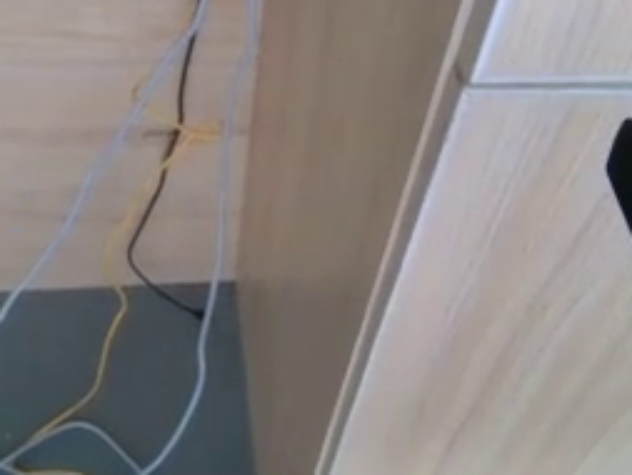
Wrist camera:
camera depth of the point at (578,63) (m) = 0.374
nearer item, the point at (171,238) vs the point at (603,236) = point at (603,236)
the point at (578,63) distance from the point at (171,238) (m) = 0.798
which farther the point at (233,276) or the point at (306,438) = point at (233,276)
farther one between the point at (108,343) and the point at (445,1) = point at (108,343)
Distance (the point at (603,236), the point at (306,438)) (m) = 0.326
